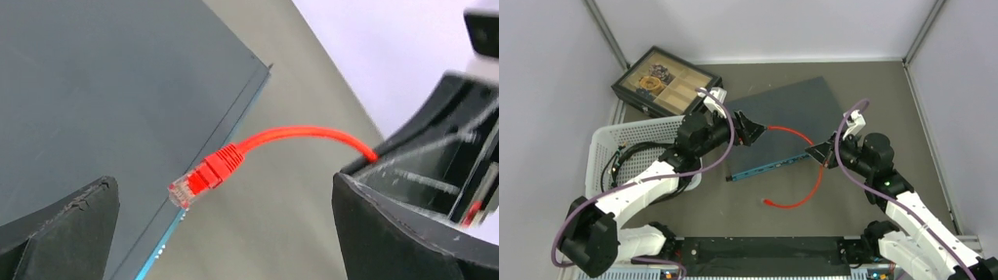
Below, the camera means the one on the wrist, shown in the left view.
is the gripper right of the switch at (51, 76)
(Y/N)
Y.
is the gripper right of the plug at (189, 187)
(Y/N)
Y.
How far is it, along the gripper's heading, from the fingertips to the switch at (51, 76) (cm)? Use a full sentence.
The forward distance from the fingertips along the gripper's pointing direction to the switch at (51, 76) is 15.9 cm.
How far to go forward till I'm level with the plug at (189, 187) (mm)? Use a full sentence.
The approach depth from the fingertips to the plug at (189, 187) is about 9 mm.
